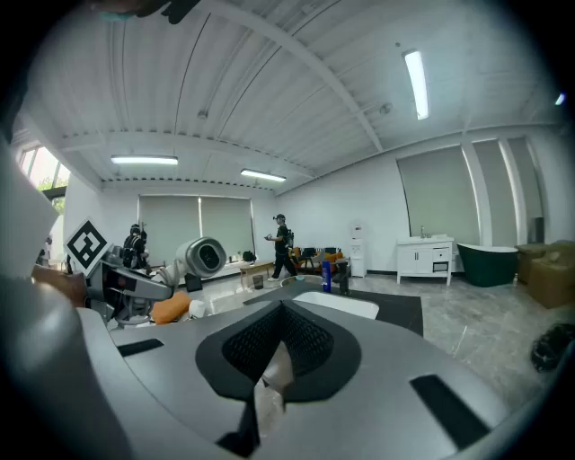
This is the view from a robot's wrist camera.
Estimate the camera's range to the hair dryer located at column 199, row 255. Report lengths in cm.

19.1 cm

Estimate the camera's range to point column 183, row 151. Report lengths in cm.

180.2 cm

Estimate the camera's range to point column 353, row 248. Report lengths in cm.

266.4 cm

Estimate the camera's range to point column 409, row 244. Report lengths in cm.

176.6 cm

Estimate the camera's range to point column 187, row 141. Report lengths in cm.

149.5 cm

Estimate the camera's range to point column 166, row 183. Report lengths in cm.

260.1 cm

